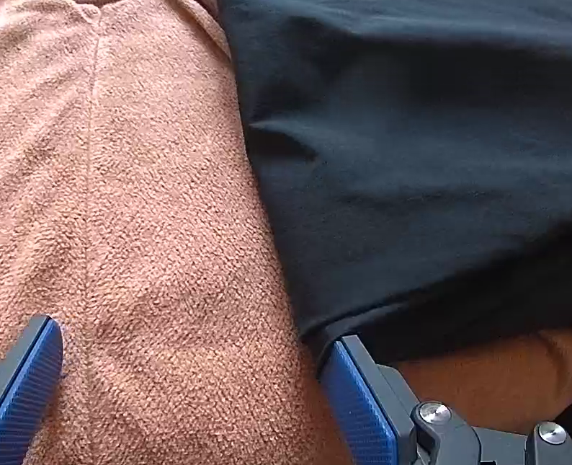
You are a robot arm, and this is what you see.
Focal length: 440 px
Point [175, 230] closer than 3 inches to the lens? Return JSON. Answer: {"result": false}
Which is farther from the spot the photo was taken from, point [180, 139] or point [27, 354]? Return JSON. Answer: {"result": "point [180, 139]"}
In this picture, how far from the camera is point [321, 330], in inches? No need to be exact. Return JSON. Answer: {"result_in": 5}
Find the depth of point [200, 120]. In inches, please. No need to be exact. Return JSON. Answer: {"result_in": 7}
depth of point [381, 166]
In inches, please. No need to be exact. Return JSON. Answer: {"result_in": 5}
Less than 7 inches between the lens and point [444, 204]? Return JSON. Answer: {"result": true}
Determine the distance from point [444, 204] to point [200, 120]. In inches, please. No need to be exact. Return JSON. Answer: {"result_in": 4}
